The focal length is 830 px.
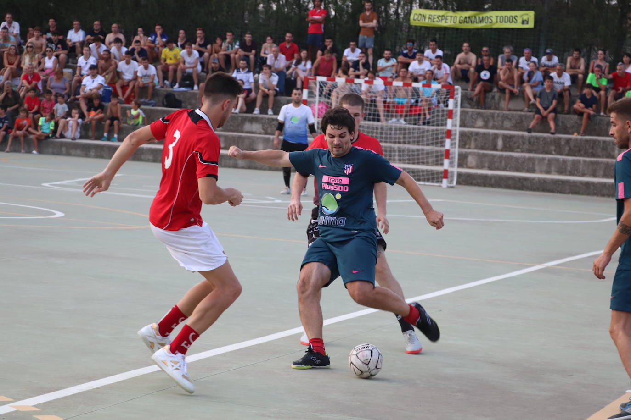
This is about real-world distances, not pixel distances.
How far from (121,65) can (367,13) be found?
26.4 feet

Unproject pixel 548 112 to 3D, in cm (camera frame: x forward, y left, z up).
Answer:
(2334, -652, 274)

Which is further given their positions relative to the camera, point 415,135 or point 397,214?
point 415,135

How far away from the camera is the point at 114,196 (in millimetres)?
15828

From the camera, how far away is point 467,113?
25328mm

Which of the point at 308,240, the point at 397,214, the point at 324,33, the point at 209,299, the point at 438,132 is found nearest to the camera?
the point at 209,299

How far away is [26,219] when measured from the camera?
39.8 feet

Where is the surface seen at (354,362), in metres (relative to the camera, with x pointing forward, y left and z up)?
(5.47, -0.25, -1.00)

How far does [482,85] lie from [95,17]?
15.3 meters

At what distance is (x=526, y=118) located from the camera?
80.1 feet

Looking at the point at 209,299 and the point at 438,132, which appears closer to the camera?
the point at 209,299

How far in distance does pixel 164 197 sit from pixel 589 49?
2299cm

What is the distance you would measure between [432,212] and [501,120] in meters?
19.9

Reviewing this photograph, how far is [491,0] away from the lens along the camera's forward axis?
26.7 metres

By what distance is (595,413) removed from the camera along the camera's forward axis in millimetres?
4918

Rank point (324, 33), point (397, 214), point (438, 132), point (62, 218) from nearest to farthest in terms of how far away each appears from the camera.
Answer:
1. point (62, 218)
2. point (397, 214)
3. point (438, 132)
4. point (324, 33)

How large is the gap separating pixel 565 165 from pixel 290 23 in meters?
11.6

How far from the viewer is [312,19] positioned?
26844 millimetres

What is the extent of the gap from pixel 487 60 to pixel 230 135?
807 centimetres

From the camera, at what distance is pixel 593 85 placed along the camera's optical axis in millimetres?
23344

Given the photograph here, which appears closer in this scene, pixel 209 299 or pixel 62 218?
pixel 209 299

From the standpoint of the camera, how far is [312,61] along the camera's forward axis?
27.6 metres

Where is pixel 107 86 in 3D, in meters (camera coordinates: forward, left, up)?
(26.69, 6.65, 3.95)
